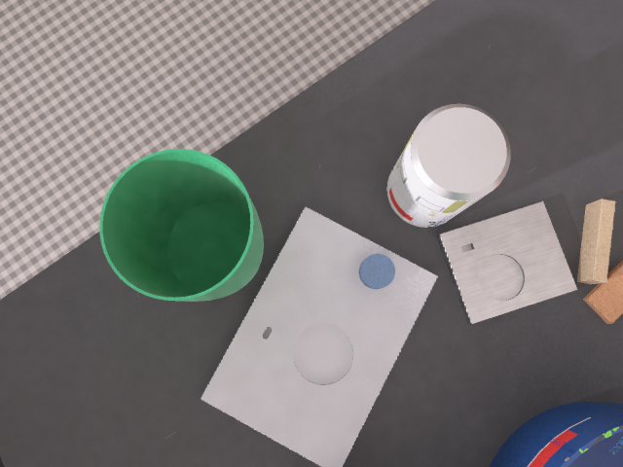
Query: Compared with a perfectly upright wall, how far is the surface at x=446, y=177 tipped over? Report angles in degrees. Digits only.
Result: 90
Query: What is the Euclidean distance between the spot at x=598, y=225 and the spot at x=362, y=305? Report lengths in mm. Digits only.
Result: 203
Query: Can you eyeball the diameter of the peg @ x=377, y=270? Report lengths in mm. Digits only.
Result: 28
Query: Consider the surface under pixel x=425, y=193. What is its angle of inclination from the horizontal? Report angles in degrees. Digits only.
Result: 89
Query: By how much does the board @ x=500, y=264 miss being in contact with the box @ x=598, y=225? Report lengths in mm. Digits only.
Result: 6
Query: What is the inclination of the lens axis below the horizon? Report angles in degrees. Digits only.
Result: 82
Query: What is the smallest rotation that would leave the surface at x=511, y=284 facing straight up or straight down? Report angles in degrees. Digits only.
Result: 0
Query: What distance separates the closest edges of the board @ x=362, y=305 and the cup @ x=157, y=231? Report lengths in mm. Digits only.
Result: 9
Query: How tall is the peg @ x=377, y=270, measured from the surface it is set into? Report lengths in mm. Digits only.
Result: 15
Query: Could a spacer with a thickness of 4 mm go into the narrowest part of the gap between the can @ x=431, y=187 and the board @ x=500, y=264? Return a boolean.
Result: True
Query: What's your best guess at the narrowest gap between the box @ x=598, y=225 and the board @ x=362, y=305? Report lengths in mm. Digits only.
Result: 121
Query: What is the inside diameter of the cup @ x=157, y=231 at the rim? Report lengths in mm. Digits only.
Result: 91
